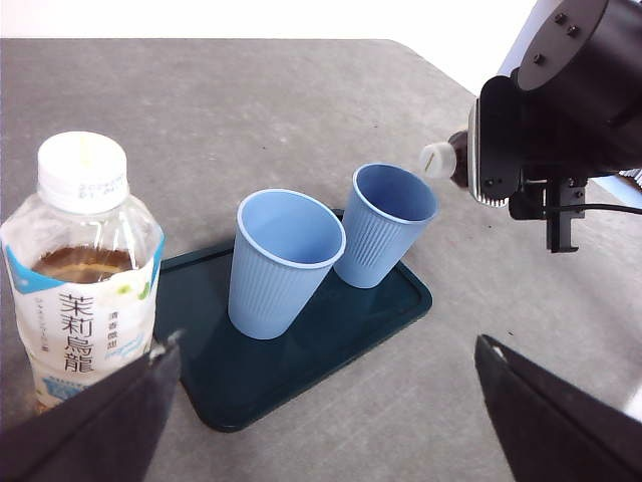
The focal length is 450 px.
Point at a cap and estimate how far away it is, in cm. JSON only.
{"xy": [81, 165], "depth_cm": 17.1}
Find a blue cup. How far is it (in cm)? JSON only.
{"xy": [393, 205], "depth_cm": 46.0}
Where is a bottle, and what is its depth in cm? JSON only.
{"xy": [83, 243], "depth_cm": 18.4}
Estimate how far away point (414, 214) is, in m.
0.444
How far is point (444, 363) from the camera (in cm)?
44.2
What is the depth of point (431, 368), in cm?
43.3
